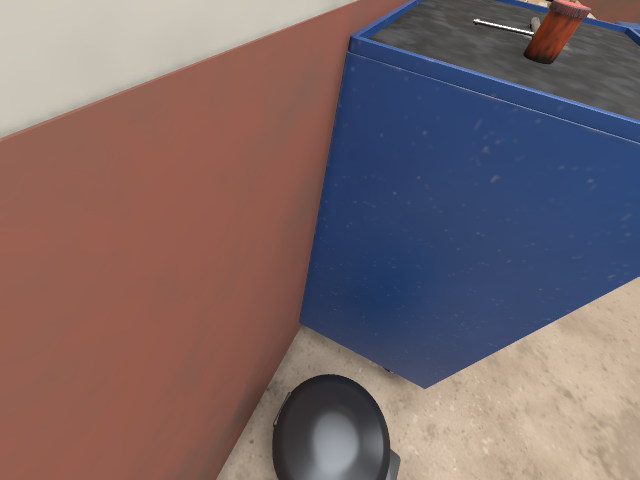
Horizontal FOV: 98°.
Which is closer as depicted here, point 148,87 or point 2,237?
point 2,237

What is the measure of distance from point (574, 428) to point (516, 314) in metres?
0.906

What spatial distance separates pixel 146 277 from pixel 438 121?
14.04 inches

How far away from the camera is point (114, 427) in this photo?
0.758 feet

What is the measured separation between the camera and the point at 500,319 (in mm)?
536

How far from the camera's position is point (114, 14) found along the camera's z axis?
11.3 cm

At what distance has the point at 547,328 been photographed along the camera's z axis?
124.1 centimetres

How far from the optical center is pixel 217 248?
26.2 centimetres

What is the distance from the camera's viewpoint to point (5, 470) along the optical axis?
6.05 inches

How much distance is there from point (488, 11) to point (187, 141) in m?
0.762

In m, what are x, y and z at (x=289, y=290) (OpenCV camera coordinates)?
(-0.068, 0.113, 0.628)

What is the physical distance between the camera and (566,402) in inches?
41.29

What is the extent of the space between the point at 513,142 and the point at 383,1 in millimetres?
269

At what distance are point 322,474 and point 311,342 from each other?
542 mm

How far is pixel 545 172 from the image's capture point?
33.7cm

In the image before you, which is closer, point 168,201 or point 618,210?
point 168,201

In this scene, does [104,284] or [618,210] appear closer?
[104,284]

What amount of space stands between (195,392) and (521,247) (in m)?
0.501

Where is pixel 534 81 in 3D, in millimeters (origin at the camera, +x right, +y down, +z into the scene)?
(263, -195, 344)

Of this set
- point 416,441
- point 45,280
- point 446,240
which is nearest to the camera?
point 45,280

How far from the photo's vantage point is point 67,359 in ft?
0.526

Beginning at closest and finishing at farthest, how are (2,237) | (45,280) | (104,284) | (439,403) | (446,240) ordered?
(2,237) → (45,280) → (104,284) → (446,240) → (439,403)

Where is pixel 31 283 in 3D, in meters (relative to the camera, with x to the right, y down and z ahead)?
(-0.129, 0.019, 0.125)
